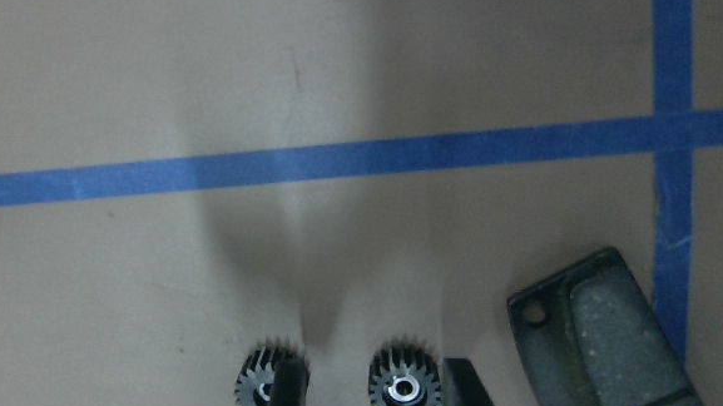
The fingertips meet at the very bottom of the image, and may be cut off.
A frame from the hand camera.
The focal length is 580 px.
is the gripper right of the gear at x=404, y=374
no
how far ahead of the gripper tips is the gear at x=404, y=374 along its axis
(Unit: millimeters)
about 15 mm
